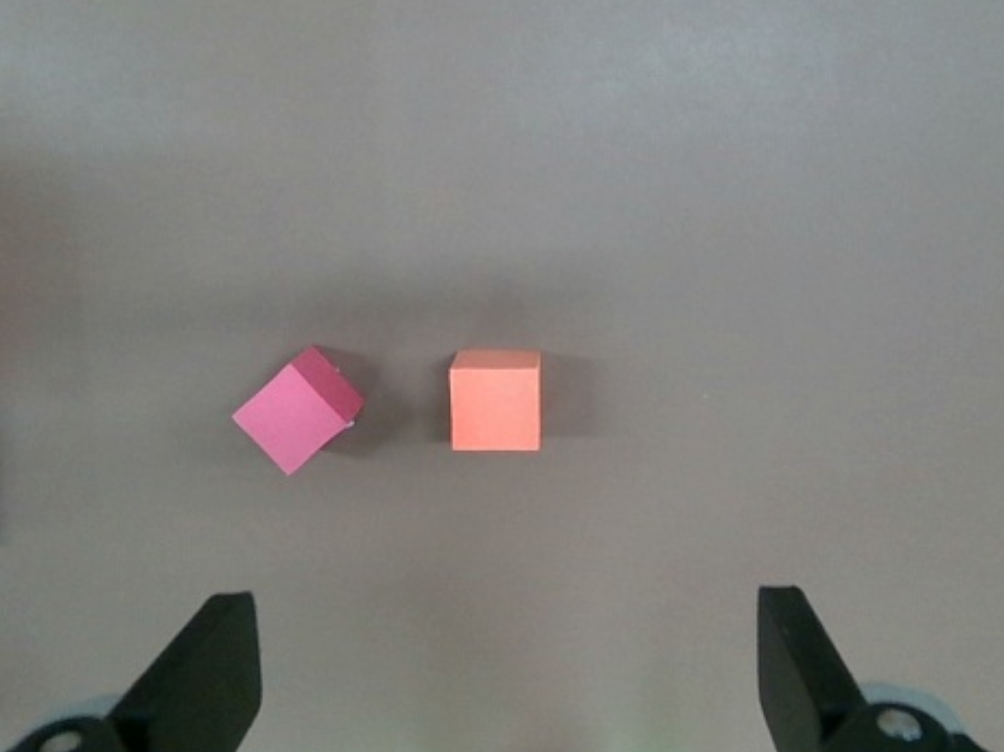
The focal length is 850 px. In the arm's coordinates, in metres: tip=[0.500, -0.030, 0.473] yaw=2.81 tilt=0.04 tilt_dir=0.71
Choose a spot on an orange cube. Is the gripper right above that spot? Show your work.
Orange cube: pixel (495, 385)
Where the gripper would land: (558, 277)
Error right in the image: about -0.044 m
Error up in the image: about -0.067 m
Image right, in the arm's axes = (cos(yaw), sin(yaw)) = (cos(2.81), sin(2.81)) = (-0.946, 0.326)
Image up, in the arm's axes = (-sin(yaw), cos(yaw)) = (-0.326, -0.946)
Move = error right * image right + error up * image up = -0.044 * (-0.946, 0.326) + (-0.067) * (-0.326, -0.946) = (0.063, 0.049) m
Target = tip + move = (0.500, -0.030) + (0.063, 0.049) = (0.563, 0.019) m
Distance to move = sqrt(0.063^2 + 0.049^2) = 0.080 m
Lined up (within 0.02 m)? 0.080 >= 0.02, so no
